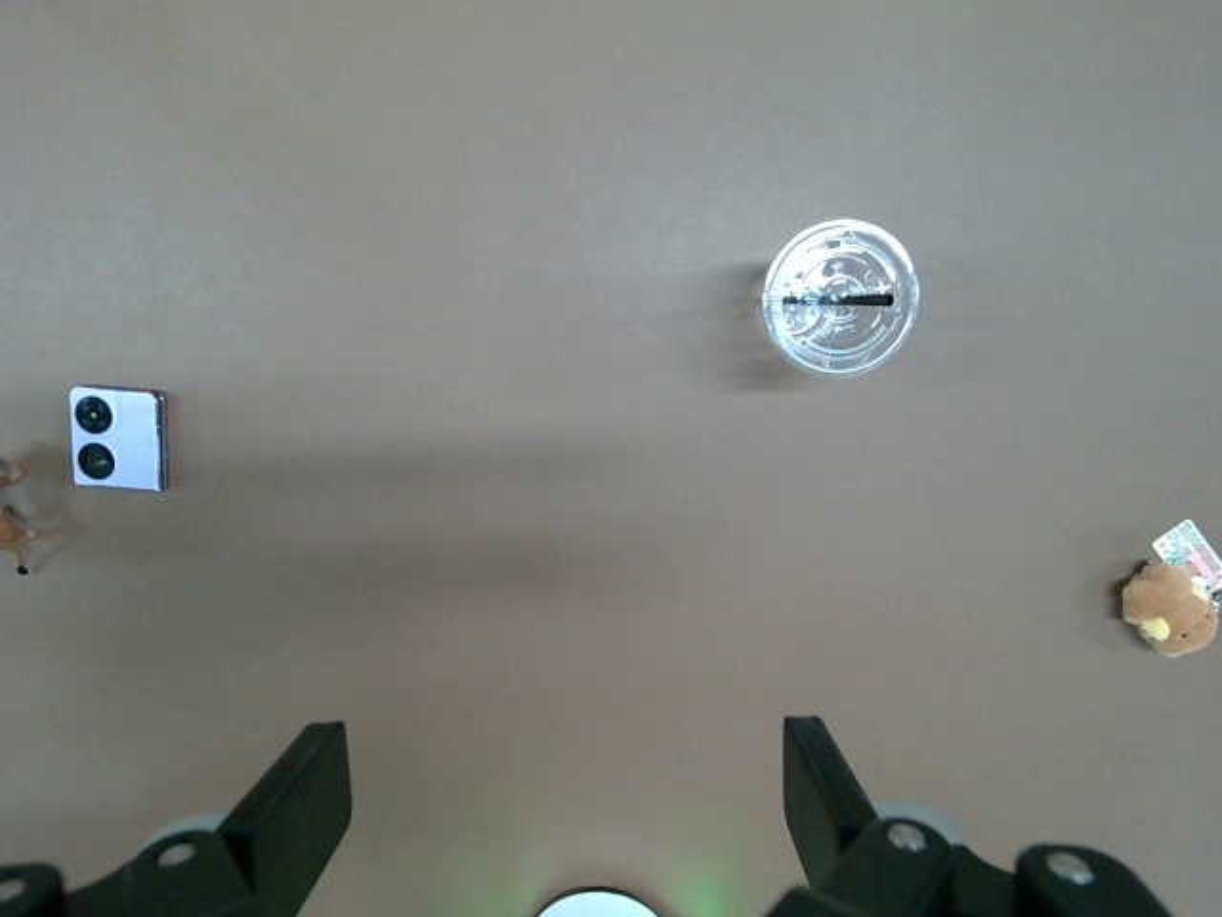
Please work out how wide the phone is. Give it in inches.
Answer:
3.2
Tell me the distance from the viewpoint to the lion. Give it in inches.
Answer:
24.8
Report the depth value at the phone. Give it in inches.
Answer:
24.2
